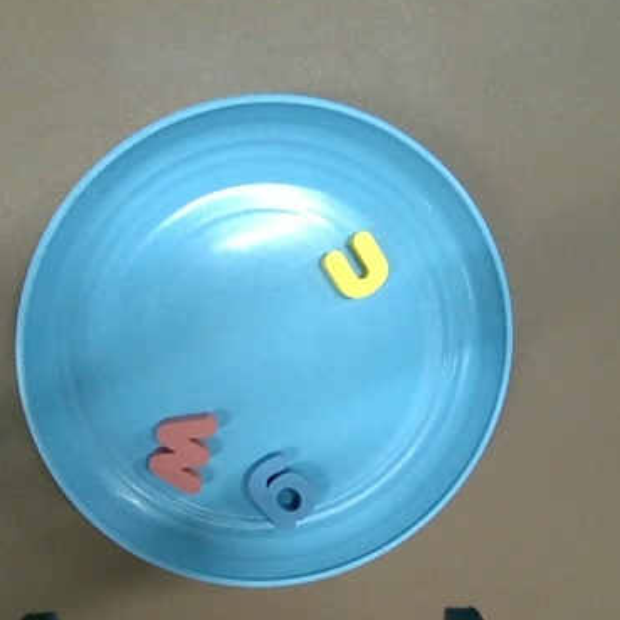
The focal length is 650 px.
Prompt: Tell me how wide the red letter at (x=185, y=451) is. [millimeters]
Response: about 24 millimeters

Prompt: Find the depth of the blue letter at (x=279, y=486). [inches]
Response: about 11.2 inches

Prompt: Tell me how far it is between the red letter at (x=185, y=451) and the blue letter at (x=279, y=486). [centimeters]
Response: about 4.4 centimeters

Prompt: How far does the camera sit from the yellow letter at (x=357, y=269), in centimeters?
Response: about 27.4 centimeters

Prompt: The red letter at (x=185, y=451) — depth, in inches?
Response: about 10.8 inches

